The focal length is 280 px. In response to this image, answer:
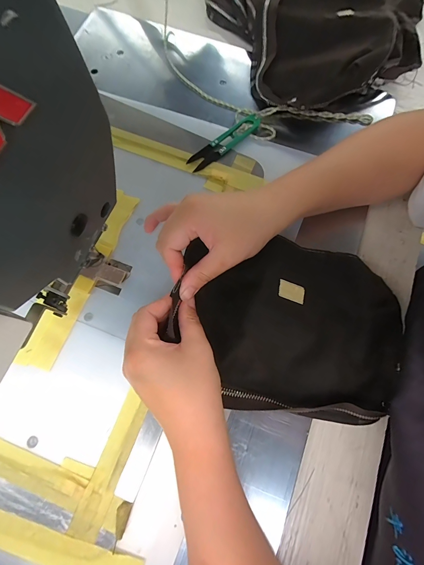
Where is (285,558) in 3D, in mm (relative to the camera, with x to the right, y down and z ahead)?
(61, 229, 232)

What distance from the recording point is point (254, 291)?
0.911ft

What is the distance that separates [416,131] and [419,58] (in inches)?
7.60

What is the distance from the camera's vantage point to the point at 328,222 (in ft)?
1.104

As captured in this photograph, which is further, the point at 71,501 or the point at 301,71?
the point at 301,71

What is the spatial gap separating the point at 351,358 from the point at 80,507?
270mm

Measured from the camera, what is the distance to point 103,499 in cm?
23.2

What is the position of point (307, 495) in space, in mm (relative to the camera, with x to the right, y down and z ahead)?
(84, 187, 245)

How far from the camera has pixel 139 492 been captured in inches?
9.34

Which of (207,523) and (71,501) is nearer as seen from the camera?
(207,523)

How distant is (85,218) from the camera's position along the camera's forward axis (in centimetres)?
16.2

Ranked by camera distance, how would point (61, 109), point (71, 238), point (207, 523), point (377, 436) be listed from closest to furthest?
point (61, 109) → point (71, 238) → point (207, 523) → point (377, 436)

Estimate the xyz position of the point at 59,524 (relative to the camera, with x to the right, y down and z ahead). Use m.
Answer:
(-0.123, 0.195, 0.226)

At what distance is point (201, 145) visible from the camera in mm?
343

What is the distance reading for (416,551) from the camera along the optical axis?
0.181m

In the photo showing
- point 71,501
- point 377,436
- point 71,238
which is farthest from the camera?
point 377,436

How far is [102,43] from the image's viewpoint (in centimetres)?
39.7

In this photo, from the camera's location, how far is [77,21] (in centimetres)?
43.3

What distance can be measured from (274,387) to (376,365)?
0.104m

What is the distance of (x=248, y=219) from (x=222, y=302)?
87mm

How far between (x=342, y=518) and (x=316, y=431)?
2.65 inches

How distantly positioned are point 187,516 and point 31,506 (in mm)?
138

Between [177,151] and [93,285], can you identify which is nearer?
[93,285]
